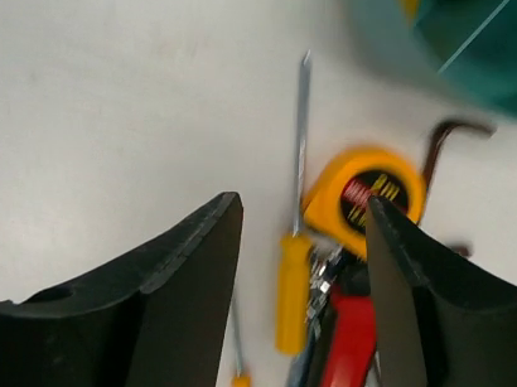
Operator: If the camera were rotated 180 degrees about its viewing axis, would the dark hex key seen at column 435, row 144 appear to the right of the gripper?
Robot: No.
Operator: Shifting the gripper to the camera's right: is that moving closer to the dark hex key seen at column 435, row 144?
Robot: Yes.
